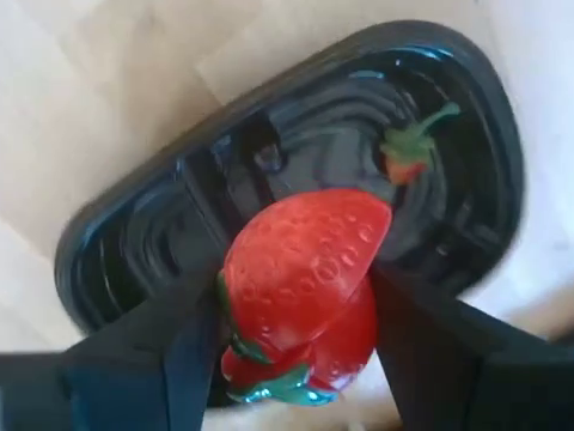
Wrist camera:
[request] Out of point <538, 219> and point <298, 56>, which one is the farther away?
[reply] point <538, 219>
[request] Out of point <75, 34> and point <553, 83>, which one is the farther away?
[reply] point <553, 83>
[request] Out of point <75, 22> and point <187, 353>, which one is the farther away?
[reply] point <75, 22>
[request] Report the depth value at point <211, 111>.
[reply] 20.1 cm
